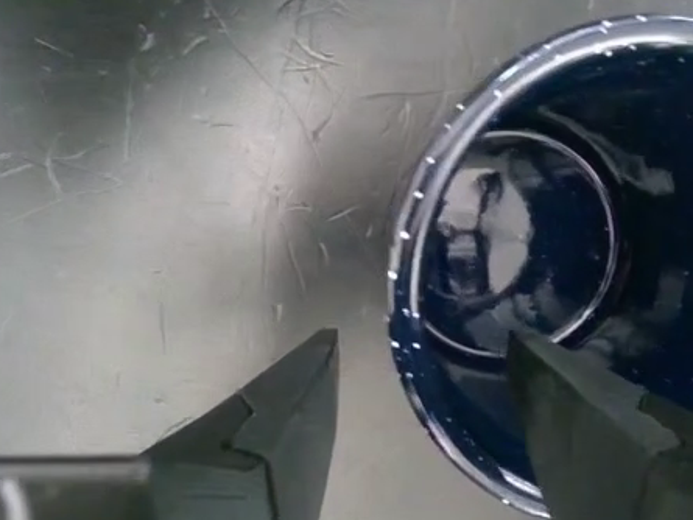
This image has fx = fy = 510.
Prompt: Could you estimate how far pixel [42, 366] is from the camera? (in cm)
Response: The depth is 18.3cm.

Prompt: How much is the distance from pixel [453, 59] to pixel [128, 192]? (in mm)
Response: The distance is about 121mm.

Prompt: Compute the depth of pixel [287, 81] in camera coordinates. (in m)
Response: Depth: 0.173m.

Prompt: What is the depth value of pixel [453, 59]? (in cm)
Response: Depth: 17.4cm.

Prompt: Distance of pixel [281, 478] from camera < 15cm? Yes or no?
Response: Yes

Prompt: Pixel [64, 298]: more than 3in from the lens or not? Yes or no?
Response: Yes

